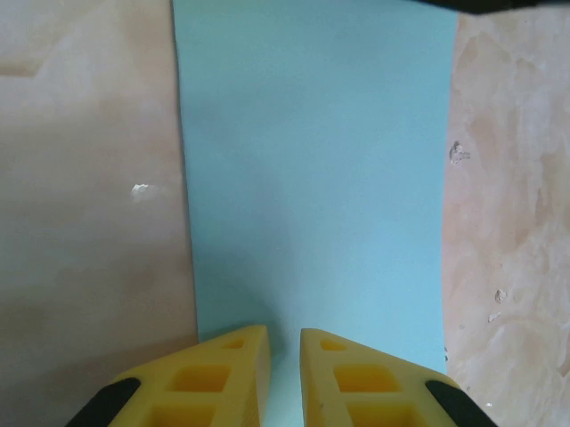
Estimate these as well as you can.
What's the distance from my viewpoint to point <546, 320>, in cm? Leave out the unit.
19
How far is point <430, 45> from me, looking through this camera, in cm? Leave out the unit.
13
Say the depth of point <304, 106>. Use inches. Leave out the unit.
4
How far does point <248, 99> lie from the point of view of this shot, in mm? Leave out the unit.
89
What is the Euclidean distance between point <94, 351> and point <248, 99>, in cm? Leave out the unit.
7
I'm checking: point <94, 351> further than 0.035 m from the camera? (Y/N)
Y
